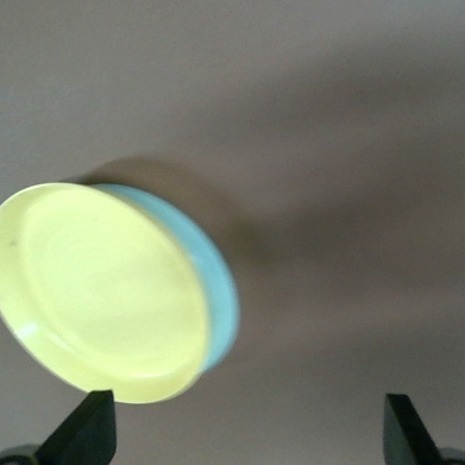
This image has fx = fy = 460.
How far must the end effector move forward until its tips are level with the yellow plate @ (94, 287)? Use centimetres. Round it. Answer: 19 centimetres in the pointing direction.
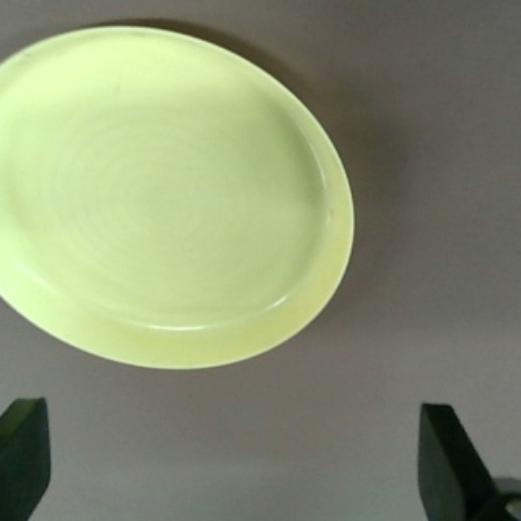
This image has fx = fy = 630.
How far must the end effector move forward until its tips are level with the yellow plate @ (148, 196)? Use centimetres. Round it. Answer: 14 centimetres in the pointing direction.
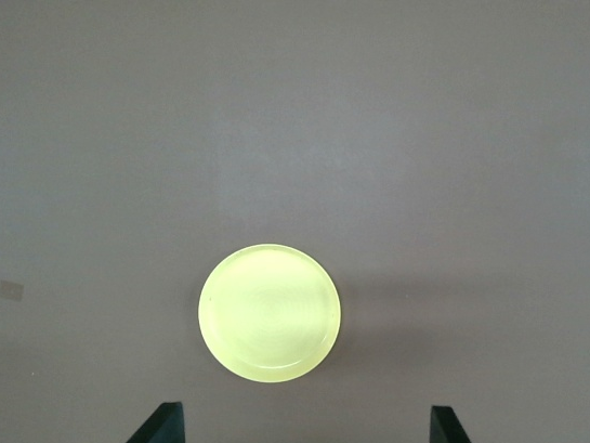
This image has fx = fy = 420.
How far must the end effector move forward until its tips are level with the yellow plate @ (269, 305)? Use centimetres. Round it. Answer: 40 centimetres in the pointing direction.
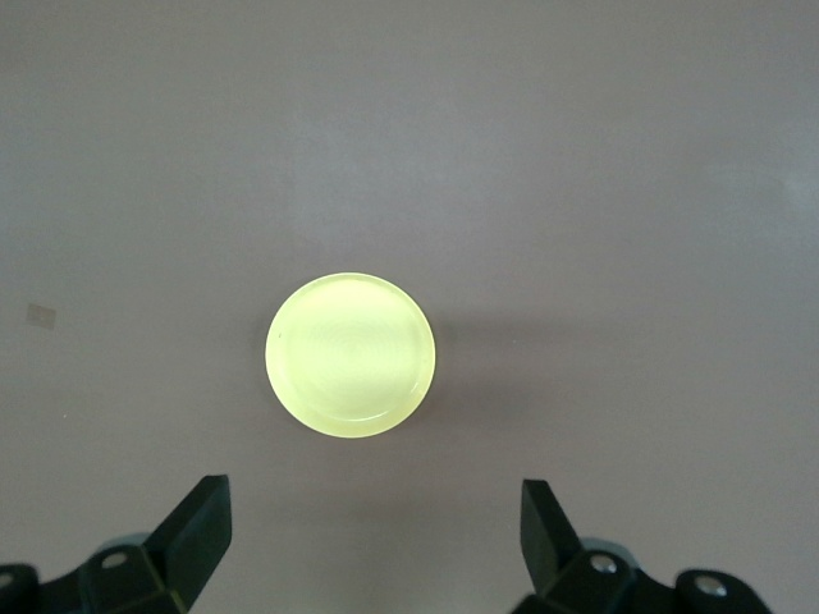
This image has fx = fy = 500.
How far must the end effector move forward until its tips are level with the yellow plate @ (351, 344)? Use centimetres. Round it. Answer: 39 centimetres in the pointing direction.
